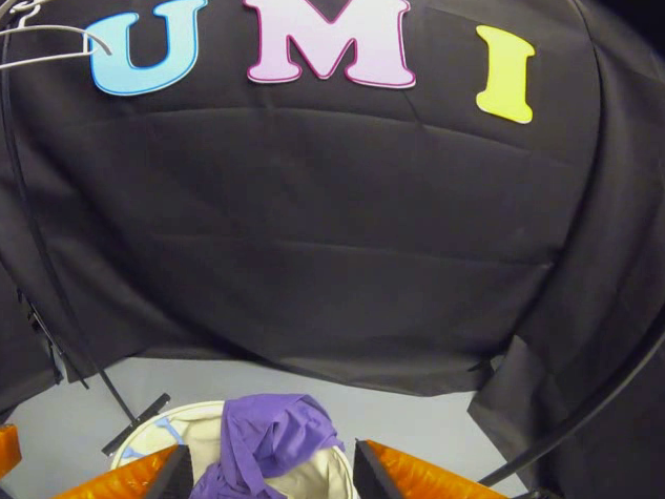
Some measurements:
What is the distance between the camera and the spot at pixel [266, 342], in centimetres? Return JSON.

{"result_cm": 101}

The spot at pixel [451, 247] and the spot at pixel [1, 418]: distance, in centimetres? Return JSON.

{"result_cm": 171}

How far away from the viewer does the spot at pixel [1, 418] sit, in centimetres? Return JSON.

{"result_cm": 64}

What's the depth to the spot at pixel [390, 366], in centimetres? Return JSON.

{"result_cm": 105}

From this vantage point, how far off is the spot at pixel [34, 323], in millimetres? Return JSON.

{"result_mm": 833}

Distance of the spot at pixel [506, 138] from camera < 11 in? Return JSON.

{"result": false}

